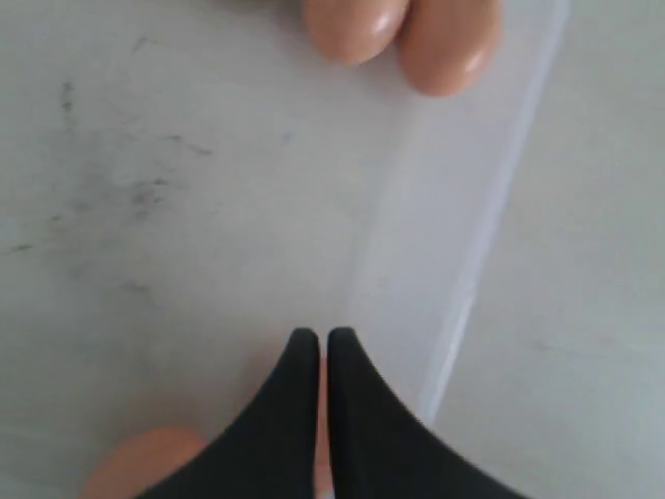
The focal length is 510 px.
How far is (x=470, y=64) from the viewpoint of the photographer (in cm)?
21.1

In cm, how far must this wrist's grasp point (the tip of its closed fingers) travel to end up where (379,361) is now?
13.4

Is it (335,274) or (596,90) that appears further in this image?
(596,90)

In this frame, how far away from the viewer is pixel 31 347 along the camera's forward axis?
20.2cm

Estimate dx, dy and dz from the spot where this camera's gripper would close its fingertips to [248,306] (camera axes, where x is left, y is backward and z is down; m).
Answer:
(0.036, -0.107, 0.003)

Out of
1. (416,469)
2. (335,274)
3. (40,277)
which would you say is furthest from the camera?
(335,274)

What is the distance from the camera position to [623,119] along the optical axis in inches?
11.27

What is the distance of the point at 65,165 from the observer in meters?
0.200

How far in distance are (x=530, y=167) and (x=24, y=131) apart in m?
0.232

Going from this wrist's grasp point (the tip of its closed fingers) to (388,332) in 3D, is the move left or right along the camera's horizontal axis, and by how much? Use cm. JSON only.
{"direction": "right", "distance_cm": 2.8}

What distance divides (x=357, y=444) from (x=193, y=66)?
0.596ft

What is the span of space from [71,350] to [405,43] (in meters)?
0.183

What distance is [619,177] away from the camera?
28.7 centimetres

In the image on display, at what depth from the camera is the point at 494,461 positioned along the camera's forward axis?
0.271 m

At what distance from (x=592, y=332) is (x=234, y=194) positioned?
211 mm

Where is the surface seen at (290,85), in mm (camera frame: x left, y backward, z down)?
(18, -227, -63)

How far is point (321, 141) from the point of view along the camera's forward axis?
0.765ft

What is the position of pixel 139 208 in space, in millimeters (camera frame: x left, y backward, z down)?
(78, -210, -8)

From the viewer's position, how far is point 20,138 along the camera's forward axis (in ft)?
0.638

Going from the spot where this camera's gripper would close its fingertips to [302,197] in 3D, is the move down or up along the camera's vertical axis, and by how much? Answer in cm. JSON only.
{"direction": "up", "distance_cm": 4.6}

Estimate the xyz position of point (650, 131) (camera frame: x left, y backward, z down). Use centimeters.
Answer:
(-18.1, -29.3, -5.5)

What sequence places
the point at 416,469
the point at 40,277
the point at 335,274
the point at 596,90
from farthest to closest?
the point at 596,90
the point at 335,274
the point at 40,277
the point at 416,469

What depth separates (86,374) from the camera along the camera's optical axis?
209mm

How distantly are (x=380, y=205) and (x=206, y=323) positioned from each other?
0.316 feet

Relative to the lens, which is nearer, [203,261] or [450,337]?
[203,261]

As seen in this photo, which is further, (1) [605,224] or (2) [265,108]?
(1) [605,224]

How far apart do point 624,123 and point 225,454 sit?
0.294 meters
